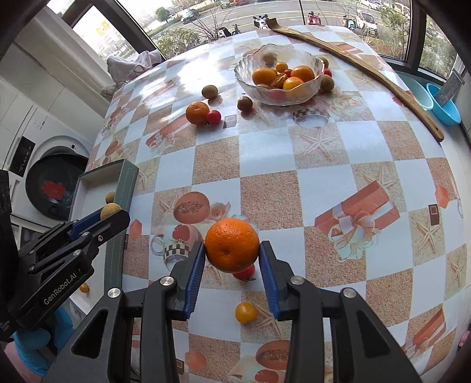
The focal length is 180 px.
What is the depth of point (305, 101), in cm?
20.1
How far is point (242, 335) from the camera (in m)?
0.16
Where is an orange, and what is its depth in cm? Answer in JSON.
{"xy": [231, 241], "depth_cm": 11.2}
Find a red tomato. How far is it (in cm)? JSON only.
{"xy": [213, 117], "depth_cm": 23.9}
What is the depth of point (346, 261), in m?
0.15
